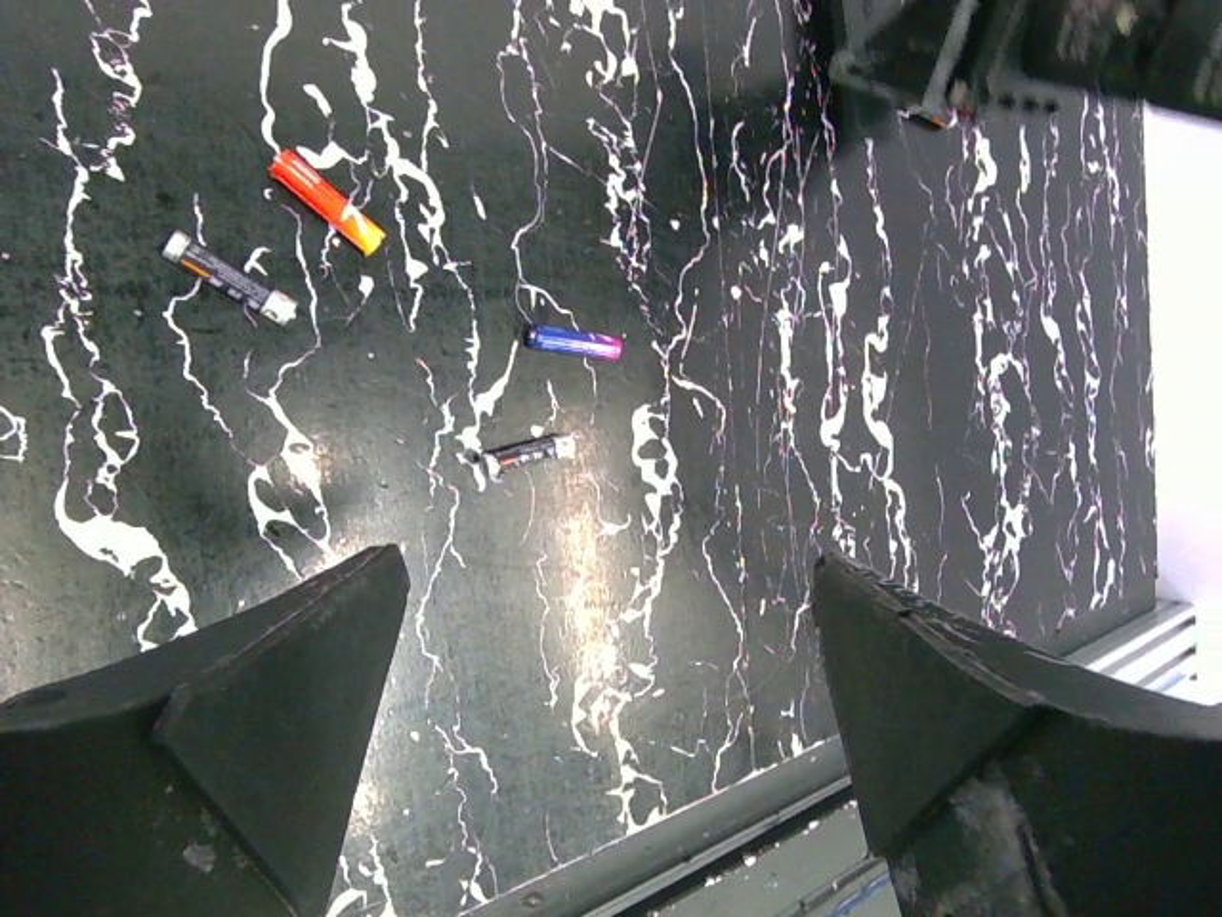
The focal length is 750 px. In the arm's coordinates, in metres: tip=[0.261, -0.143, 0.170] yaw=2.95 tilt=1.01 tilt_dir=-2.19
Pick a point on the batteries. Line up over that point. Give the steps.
Batteries: pixel (575, 342)
Spot straight below the gripper: (371, 518)
Error right in the image ~ 0.082 m
Error up in the image ~ 0.075 m
Image right, in the arm's axes = (cos(yaw), sin(yaw)) = (cos(2.95), sin(2.95)) = (-0.982, 0.190)
Image up, in the arm's axes = (-sin(yaw), cos(yaw)) = (-0.190, -0.982)
Move = error right * image right + error up * image up = 0.082 * (-0.982, 0.190) + 0.075 * (-0.190, -0.982) = (-0.095, -0.058) m
Target = tip + move = (0.261, -0.143) + (-0.095, -0.058) = (0.166, -0.201) m
Distance to move = sqrt((-0.095)**2 + (-0.058)**2) = 0.111 m
Lined up to begin with (within 0.02 m)? 0.111 >= 0.02, so no
